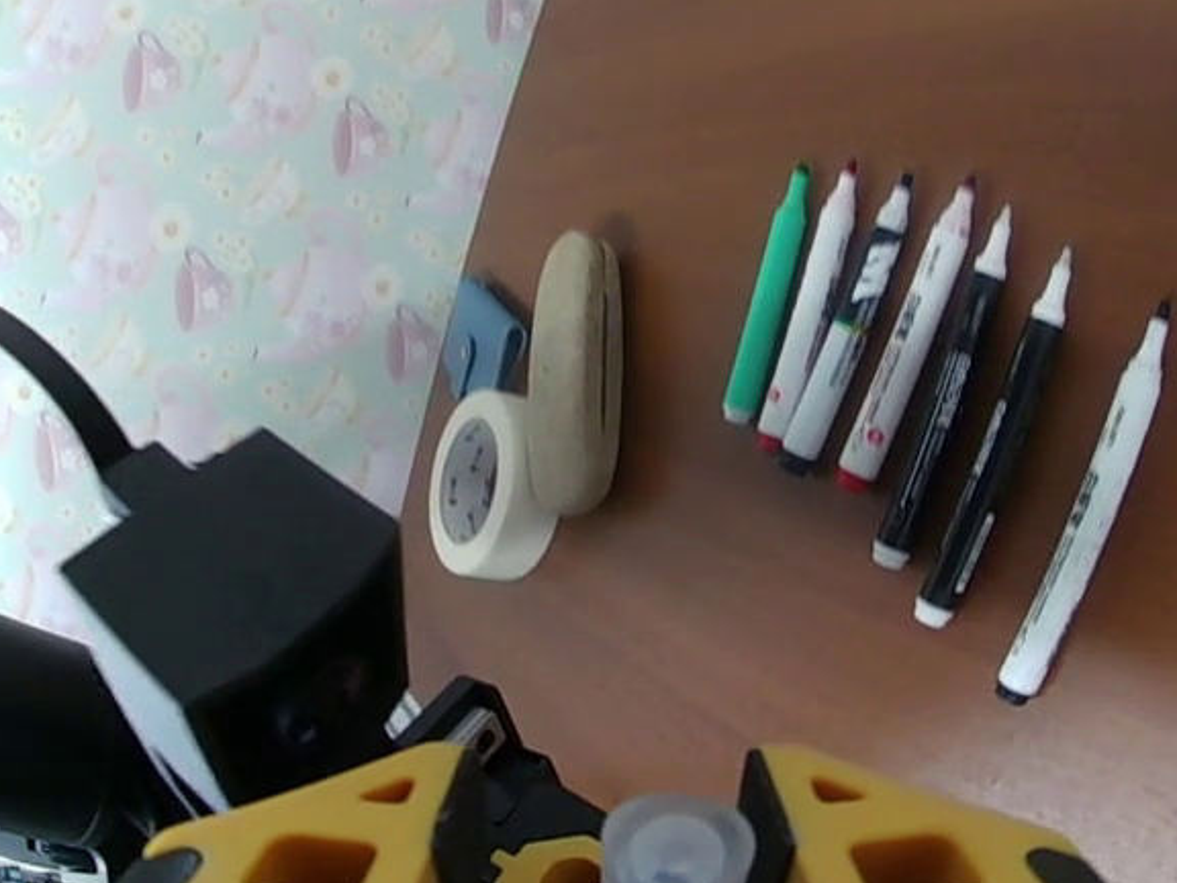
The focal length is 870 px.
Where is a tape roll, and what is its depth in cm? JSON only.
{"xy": [491, 528], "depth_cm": 49.1}
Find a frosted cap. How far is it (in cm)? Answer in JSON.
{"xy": [667, 843], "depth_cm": 7.7}
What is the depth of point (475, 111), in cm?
75.4
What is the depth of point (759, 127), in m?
0.437
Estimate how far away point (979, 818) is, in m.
0.065
